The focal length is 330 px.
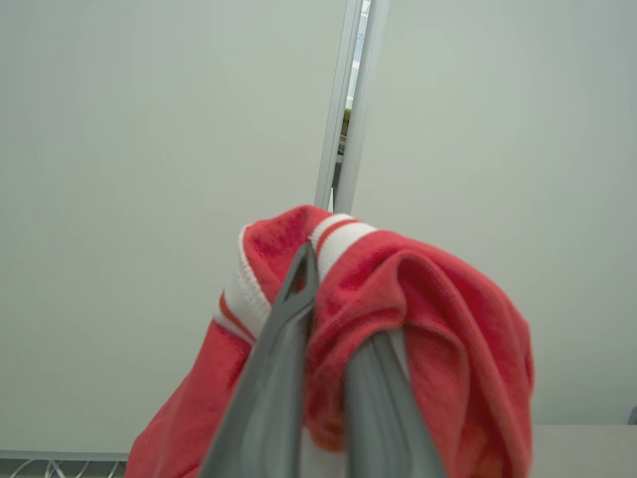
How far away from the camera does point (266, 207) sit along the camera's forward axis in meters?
0.636

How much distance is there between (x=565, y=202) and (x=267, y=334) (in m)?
0.917

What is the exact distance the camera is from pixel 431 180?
68.4cm

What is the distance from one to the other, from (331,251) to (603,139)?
3.195ft

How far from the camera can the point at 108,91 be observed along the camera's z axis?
54.8 cm

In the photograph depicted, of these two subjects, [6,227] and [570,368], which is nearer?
[6,227]

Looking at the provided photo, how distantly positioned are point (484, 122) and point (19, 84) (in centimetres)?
86.0

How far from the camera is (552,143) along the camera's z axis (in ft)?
2.346

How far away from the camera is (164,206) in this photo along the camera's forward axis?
1.968 feet

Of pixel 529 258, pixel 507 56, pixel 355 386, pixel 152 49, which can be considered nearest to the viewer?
pixel 355 386

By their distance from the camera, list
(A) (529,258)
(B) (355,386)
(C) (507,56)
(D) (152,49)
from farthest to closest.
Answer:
(A) (529,258) → (C) (507,56) → (D) (152,49) → (B) (355,386)

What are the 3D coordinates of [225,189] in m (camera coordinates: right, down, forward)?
(-0.175, -0.093, 0.616)

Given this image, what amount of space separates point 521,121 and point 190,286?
0.781 m

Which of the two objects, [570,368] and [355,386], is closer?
[355,386]

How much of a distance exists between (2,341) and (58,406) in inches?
6.36

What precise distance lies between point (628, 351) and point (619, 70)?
78.6cm

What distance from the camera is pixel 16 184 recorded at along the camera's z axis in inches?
21.48

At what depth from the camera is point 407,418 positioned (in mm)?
53

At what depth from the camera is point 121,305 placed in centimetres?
61.7

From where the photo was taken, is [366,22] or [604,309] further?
[604,309]

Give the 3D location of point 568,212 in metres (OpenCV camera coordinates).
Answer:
(0.610, -0.065, 0.759)

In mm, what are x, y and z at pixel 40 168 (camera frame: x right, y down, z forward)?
(-475, -120, 549)

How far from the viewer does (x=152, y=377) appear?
65.3 centimetres
